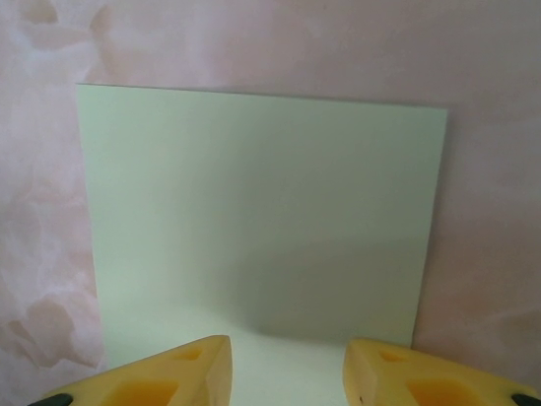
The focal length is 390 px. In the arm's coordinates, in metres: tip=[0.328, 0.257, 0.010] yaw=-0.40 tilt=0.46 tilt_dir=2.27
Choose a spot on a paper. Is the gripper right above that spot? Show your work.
Paper: at (258, 220)
Where the gripper would land: (299, 344)
Offset right in the image ≈ -0.011 m
Offset up in the image ≈ 0.031 m
Image right, in the arm's axes = (cos(yaw), sin(yaw)) = (cos(-0.40), sin(-0.40)) = (0.921, -0.389)
Image up, in the arm's axes = (-sin(yaw), cos(yaw)) = (0.389, 0.921)
Move = offset right * image right + offset up * image up = -0.011 * (0.921, -0.389) + 0.031 * (0.389, 0.921) = (0.002, 0.033) m
Target = tip + move = (0.328, 0.257) + (0.002, 0.033) = (0.330, 0.290) m
Distance to move = sqrt(0.002^2 + 0.033^2) = 0.033 m
Lined up (within 0.02 m)? 0.033 >= 0.02, so no
